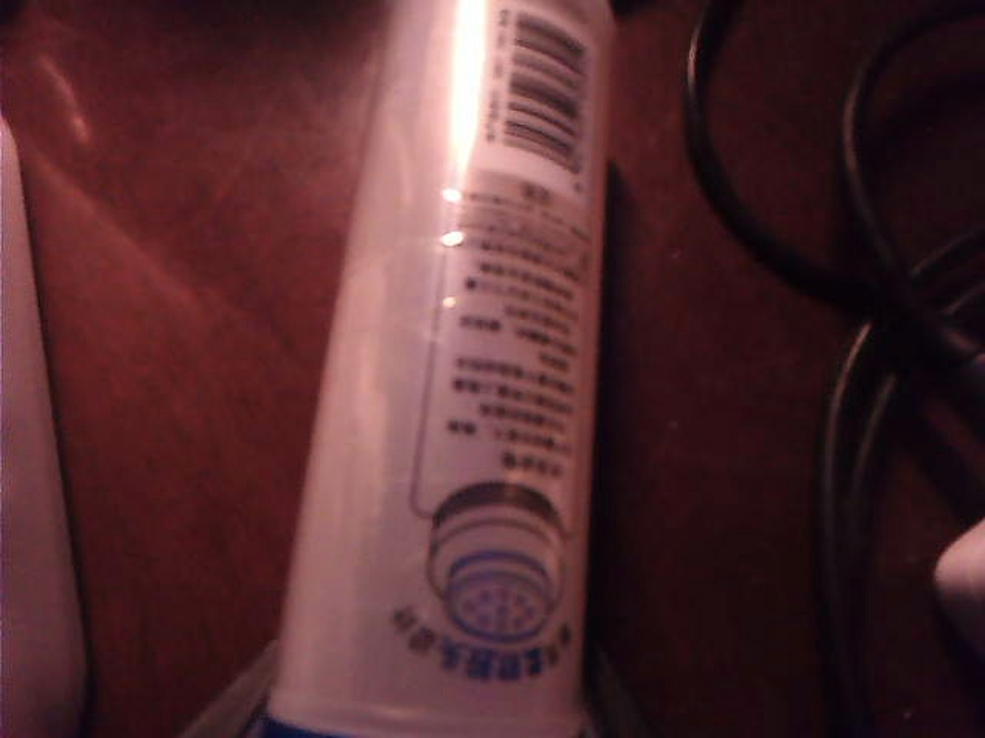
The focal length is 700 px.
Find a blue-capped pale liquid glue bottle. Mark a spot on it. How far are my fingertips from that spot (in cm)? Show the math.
Where the fingertips would meet: pixel (435, 639), depth ≈ 9.6 cm
Blue-capped pale liquid glue bottle: pixel (436, 608), depth ≈ 7.6 cm
Forward = object depth − fingertip depth = 7.6 − 9.6 = -2.0 cm
Right of the fingertips ≈ 0.2 cm
Down from the fingertips ≈ -1.1 cm
Straight-line distance = √(forward² + right² + down²) = √((-2.0)² + 0.2² + (-1.1)²) = 2.3 cm
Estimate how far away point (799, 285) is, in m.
0.124
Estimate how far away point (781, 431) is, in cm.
11.6
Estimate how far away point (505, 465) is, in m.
0.081
